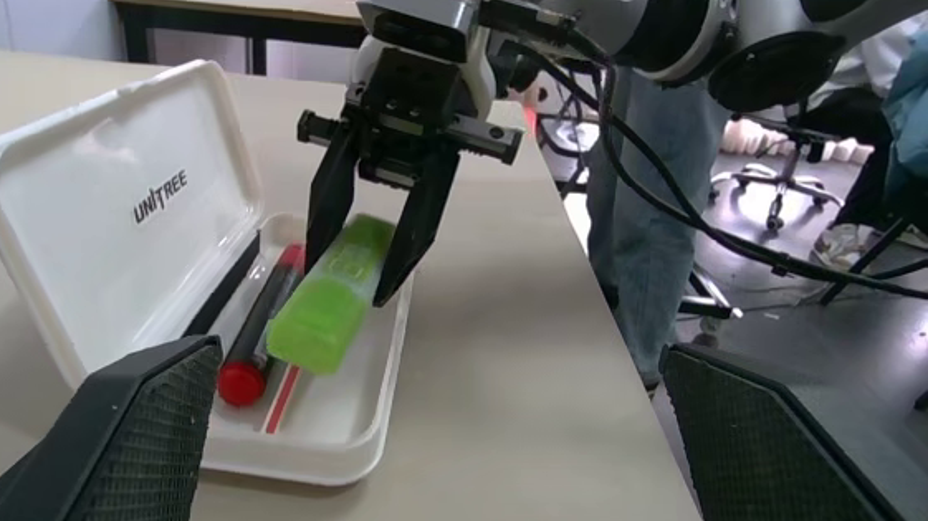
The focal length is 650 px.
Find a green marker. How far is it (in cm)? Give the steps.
Position in the image: (316, 326)
Edge pixels: (306, 276), (368, 309)
Span in pixels = sqrt((368 - 306)^2 + (309 - 276)^2) = 70 px
Physical span: about 2.5 cm
Distance from the camera = focal length * physical span / span in pixels = 650 * 2.5 / 70 = 23.2 cm
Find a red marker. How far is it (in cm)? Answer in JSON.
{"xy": [245, 369], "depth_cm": 23.2}
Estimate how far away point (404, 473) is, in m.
0.208
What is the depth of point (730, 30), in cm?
32.8
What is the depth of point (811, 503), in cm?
6.7
